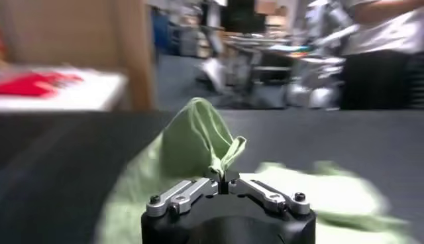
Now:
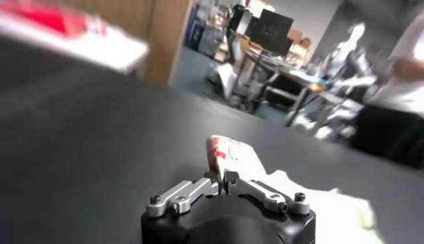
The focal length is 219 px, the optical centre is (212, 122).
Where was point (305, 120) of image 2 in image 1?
[302, 87]
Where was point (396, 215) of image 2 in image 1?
[375, 161]
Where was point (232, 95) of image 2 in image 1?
[226, 86]
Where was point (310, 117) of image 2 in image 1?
[306, 81]
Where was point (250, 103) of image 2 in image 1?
[243, 90]
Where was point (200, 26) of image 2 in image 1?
[175, 30]
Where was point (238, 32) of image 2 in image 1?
[211, 25]
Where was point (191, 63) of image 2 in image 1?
[178, 70]
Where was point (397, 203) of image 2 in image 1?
[377, 149]
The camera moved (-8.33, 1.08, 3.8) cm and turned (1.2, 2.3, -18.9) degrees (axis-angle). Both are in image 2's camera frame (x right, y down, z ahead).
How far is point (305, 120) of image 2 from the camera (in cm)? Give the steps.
Same point in image 1: (302, 87)
Lens distortion: small
Corrected for the turn = (302, 87) rotated by (-1.2, -2.3, 18.9) degrees = (297, 121)
Shift in x = 297 − 305 = -8 px, too small to triangulate
Estimated depth ≈ 285.6 cm
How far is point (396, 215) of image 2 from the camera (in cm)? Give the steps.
Same point in image 1: (375, 161)
Lens distortion: small
Corrected for the turn = (375, 161) rotated by (-1.2, -2.3, 18.9) degrees = (341, 213)
Shift in x = 341 − 396 = -55 px
Pixels from centre = 341 − 212 = 129 px
Depth = (focal length × move right − pixels from centre × move ahead) / shift = (219 × (-8.33) − 129 × 3.8) / (-55) = (-1824.27 − 490.2) / (-55) = -2314.47 / (-55) = 42.1 cm
